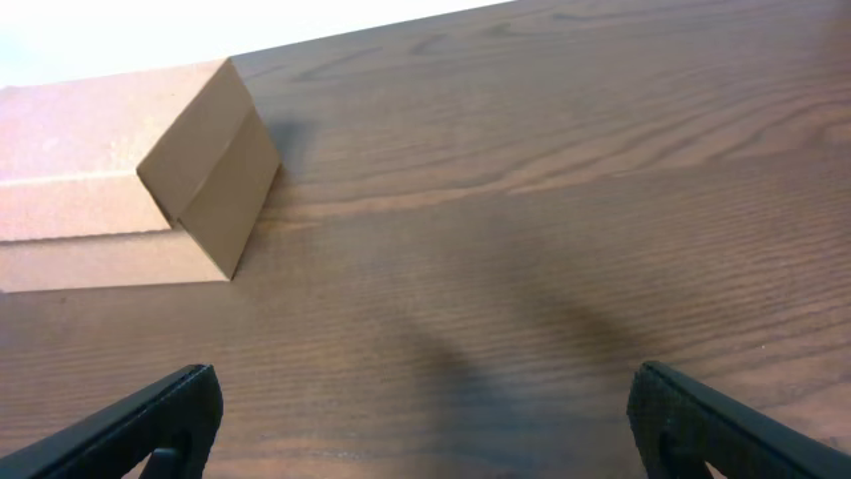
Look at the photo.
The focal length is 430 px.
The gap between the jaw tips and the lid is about 255 millimetres.
